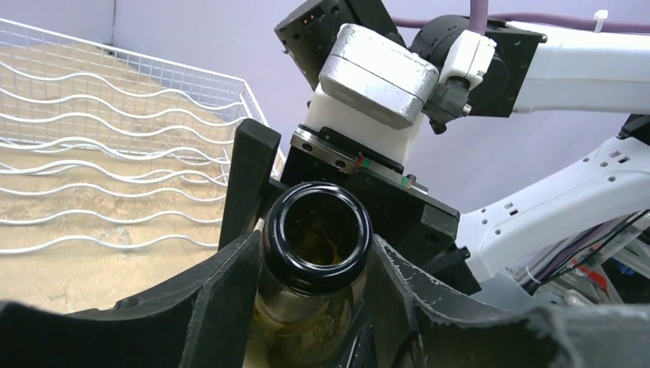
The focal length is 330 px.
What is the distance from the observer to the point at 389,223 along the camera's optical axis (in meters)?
0.192

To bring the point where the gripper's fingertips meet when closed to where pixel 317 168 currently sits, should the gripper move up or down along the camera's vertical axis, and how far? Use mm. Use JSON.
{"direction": "up", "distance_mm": 35}

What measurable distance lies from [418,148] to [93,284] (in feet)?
1.765

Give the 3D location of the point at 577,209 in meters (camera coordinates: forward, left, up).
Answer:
(0.312, -0.237, -0.023)

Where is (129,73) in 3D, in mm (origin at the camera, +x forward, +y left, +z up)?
(666, 405, 227)

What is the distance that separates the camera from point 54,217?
34.7cm

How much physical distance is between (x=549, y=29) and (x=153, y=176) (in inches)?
18.93

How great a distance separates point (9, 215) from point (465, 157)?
0.653 metres

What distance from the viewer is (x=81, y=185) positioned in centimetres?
39.4

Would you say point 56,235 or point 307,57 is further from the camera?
point 56,235

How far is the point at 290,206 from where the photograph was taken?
13.3 centimetres

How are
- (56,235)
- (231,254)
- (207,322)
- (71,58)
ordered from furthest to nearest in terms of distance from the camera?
(71,58) > (56,235) > (231,254) > (207,322)

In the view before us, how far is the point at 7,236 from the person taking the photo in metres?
0.321

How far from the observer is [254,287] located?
0.411ft

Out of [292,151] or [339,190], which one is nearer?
[339,190]

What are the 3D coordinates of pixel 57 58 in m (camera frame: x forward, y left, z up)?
(0.598, 0.496, 0.232)

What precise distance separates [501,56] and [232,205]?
0.195 meters

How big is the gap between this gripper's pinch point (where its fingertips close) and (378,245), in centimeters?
3.7

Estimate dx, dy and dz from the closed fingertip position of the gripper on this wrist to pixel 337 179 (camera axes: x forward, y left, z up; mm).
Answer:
(50, -12, 28)

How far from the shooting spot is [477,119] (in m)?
0.582

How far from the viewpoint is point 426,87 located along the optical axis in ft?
0.429

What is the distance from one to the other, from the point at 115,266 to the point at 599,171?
494mm

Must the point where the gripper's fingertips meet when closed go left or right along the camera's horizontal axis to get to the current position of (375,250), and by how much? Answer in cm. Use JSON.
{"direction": "right", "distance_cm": 2.4}

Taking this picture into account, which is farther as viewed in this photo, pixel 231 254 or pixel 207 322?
pixel 231 254

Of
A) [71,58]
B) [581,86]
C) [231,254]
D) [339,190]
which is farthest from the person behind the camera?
[71,58]

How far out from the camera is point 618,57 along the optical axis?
0.233 m

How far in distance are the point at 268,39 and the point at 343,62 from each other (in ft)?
1.862
